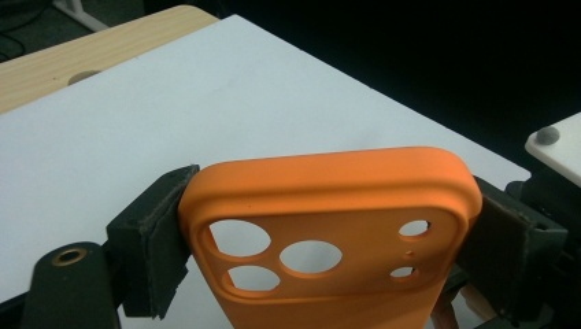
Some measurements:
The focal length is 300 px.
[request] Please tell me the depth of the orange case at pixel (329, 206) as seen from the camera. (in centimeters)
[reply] 6 cm
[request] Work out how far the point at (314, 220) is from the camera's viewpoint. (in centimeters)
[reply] 7 cm
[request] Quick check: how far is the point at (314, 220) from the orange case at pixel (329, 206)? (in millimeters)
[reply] 5 mm
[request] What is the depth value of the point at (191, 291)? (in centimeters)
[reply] 21 cm
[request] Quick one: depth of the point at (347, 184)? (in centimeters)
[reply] 6 cm
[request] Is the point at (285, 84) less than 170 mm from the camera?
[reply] no
